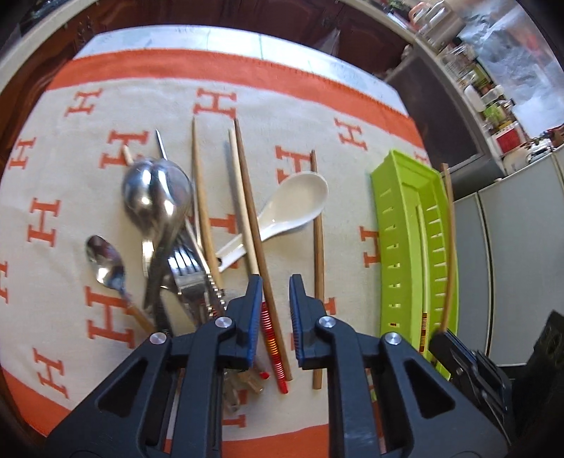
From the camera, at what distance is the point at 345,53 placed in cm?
70.0

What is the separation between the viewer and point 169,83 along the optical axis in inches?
7.61

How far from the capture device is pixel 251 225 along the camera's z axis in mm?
175

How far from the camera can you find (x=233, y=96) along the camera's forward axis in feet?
0.706

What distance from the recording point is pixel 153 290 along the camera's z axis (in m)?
0.125

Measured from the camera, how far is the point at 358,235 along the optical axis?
0.218m

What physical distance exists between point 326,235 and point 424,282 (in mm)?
168

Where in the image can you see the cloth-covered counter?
[317, 116]

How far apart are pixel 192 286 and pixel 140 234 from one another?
63mm

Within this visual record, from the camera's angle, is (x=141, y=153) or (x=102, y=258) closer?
(x=102, y=258)

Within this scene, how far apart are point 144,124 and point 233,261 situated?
0.162 meters

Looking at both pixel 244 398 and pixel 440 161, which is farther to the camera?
pixel 440 161

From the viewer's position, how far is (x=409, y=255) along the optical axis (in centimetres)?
17.4

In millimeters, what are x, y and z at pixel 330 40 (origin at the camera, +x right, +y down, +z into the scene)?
(221, -733, 630)

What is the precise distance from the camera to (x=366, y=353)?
0.065 m

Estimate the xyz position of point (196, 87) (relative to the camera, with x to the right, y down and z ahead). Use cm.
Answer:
(-9.1, -15.4, 20.3)

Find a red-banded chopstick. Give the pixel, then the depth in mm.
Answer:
[254,226], 174 mm

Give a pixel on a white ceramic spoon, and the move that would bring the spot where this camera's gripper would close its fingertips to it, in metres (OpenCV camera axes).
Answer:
[293,208], offset (0.015, -0.046, 0.054)

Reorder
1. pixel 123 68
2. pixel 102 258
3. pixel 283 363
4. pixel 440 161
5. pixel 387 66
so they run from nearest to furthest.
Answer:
pixel 102 258
pixel 283 363
pixel 123 68
pixel 440 161
pixel 387 66

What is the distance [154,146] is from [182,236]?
0.312 feet

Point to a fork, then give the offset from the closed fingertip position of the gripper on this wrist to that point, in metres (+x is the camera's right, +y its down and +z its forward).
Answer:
(187, 268), offset (-0.062, -0.002, 0.009)
